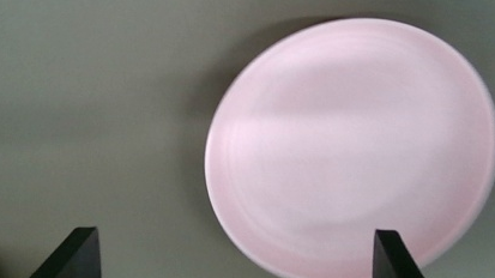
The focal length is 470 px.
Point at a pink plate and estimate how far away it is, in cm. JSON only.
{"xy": [355, 130], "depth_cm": 33.1}
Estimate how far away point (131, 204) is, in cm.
33.8
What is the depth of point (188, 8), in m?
0.30
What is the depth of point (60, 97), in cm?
30.8
